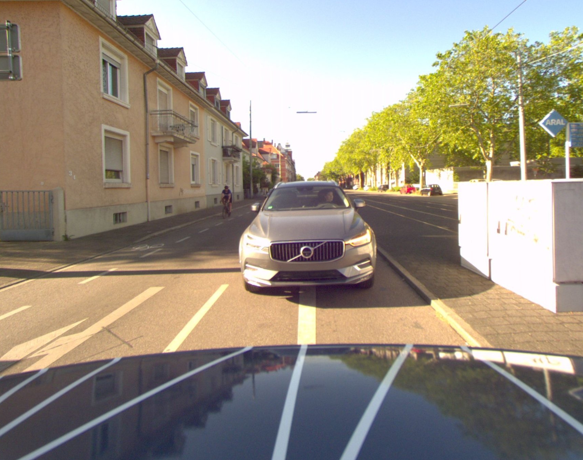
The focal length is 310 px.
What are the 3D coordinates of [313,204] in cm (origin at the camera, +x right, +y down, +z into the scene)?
(53, -62, 733)

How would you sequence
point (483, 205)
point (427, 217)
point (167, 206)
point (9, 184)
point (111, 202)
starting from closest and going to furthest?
point (483, 205), point (9, 184), point (111, 202), point (427, 217), point (167, 206)

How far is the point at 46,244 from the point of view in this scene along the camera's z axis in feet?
30.5

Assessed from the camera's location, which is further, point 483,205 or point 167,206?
point 167,206

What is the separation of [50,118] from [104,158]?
245cm

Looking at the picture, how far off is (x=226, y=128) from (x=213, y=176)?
5528mm

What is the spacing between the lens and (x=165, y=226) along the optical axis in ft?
45.0

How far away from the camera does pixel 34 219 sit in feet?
31.5

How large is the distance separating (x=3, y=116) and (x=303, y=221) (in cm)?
1024

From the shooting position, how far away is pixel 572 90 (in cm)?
2180

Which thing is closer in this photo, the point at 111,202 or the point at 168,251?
the point at 168,251

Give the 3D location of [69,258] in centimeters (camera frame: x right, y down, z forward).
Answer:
(-553, 67, 817)

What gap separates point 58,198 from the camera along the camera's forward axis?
9.31 meters

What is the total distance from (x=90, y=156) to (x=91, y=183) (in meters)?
0.93

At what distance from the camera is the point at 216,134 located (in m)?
24.6

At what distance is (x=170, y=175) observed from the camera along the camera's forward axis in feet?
55.1

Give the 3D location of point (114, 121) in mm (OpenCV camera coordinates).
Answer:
(-6687, -4148, 11631)

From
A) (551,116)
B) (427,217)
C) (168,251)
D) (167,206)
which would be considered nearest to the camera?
(168,251)

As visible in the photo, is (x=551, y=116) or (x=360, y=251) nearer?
(x=360, y=251)

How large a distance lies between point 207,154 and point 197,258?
638 inches

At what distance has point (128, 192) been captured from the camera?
12.9 m

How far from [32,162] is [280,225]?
8975mm

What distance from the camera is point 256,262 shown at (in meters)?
4.00
